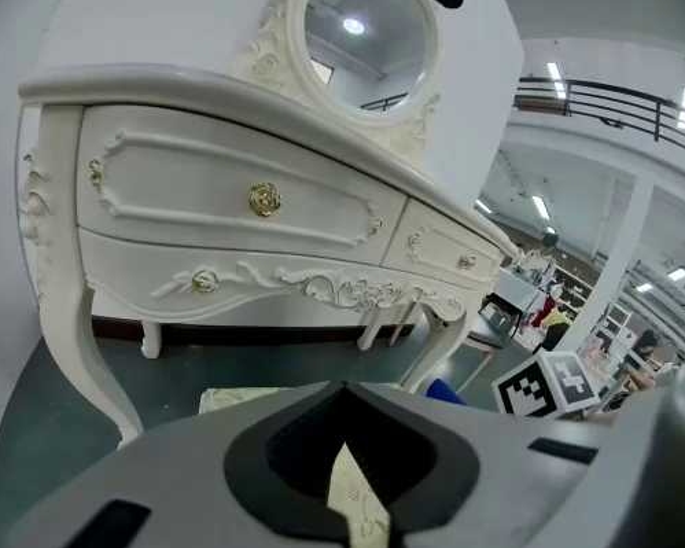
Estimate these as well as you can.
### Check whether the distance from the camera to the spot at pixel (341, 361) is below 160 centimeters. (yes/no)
Yes.

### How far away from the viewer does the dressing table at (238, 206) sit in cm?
18.5 centimeters.

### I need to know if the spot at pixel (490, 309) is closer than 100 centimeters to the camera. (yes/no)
No.

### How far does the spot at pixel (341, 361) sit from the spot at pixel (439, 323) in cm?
48.9 centimeters.

